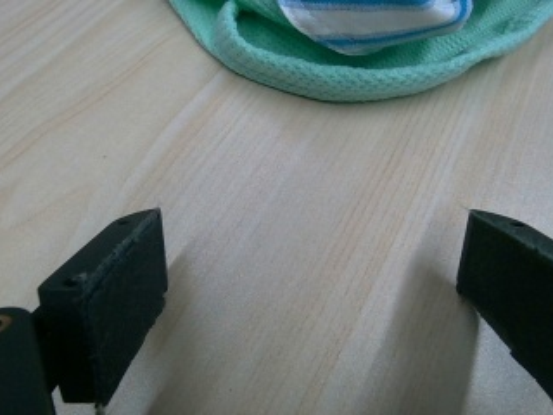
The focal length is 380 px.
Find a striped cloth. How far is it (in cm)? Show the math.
Location: (356, 26)
Edge pixels: (296, 27), (458, 27)
Size in pixels = 458 − 296 = 162 px
Actual size ≈ 5.4 cm
Depth = focal length × actual size ÷ size in pixels = 380 × 5.4 ÷ 162 = 12.7 cm
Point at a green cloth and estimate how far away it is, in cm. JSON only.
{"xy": [242, 30], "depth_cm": 14.5}
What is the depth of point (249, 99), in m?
0.135
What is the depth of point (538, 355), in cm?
6.9
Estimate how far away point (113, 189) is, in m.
0.118
